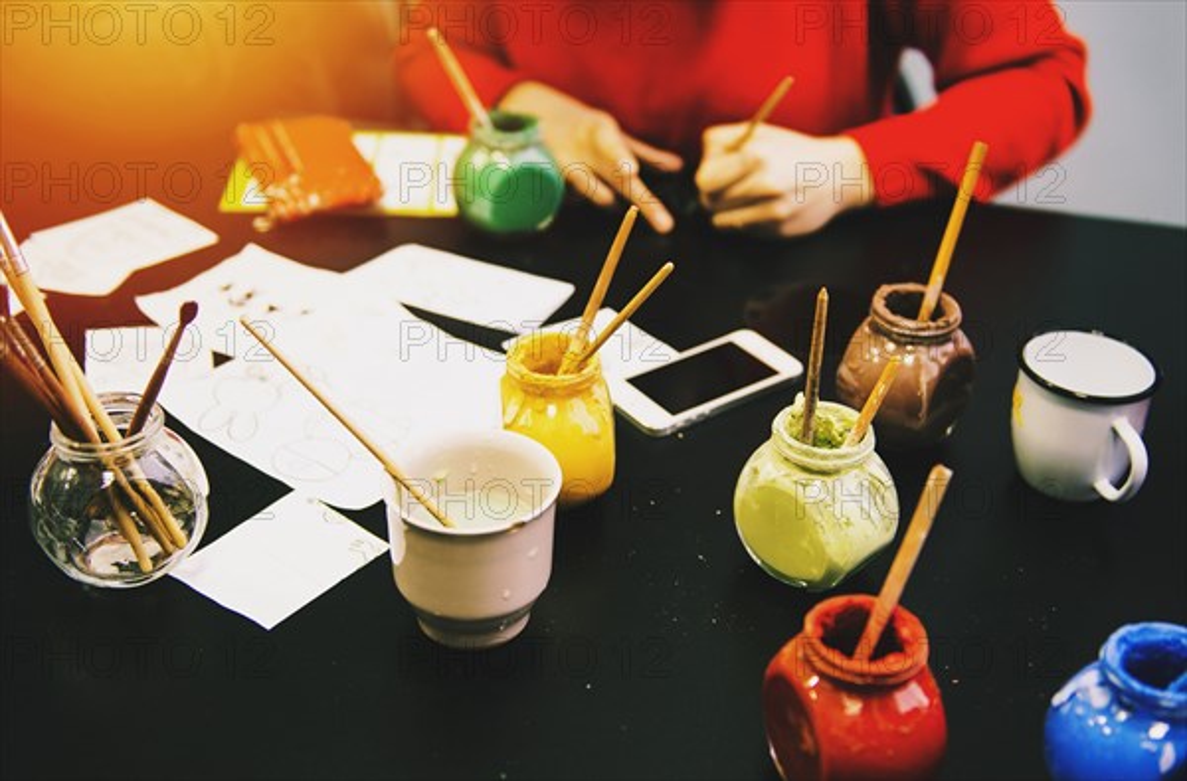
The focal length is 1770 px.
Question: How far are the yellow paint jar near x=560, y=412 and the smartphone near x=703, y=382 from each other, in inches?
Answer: 6.0 in.

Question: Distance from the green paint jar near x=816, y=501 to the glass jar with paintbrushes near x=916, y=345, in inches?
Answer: 5.3 in.

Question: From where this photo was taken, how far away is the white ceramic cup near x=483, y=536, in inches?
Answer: 29.8 in.

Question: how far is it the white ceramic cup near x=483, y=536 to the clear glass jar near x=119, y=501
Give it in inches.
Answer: 7.2 in.

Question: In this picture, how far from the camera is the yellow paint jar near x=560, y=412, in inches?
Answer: 33.9 in.

